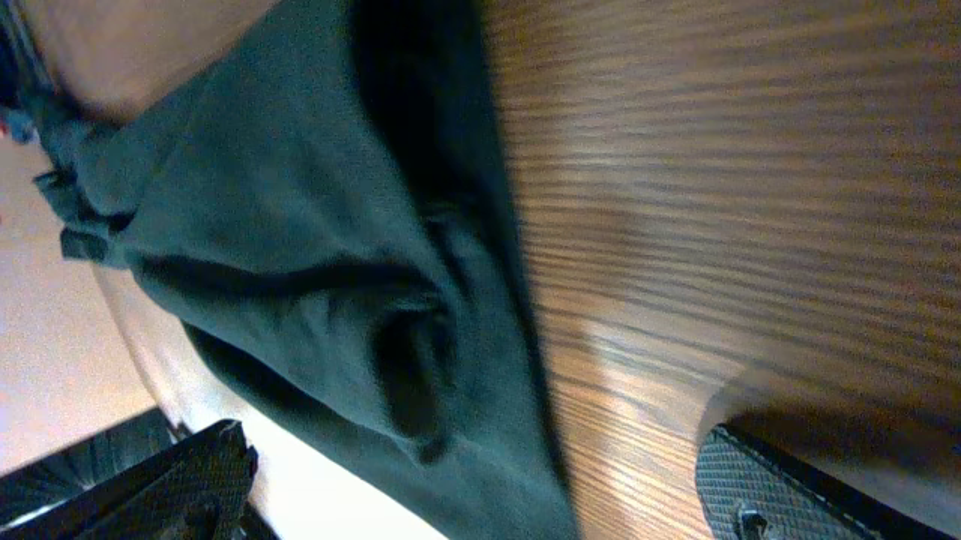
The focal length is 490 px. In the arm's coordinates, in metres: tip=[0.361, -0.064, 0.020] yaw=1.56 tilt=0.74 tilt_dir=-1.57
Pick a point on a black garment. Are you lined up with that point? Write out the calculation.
Black garment: at (382, 212)
Where the gripper would land if it went straight down: (573, 368)
Gap right in the picture ≈ -0.055 m
Gap up in the picture ≈ 0.030 m
Picture right, in the arm's axes = (cos(yaw), sin(yaw)) = (cos(1.56), sin(1.56)) = (0.011, 1.000)
Picture up, in the arm's axes = (-sin(yaw), cos(yaw)) = (-1.000, 0.011)
Move = gap right * picture right + gap up * picture up = -0.055 * (0.011, 1.000) + 0.030 * (-1.000, 0.011) = (-0.031, -0.055) m
New position = tip + move = (0.361, -0.064) + (-0.031, -0.055) = (0.330, -0.119) m
Distance to move = sqrt((-0.031)^2 + (-0.055)^2) = 0.063 m
Lined up (within 0.02 m)? 0.063 >= 0.02, so no
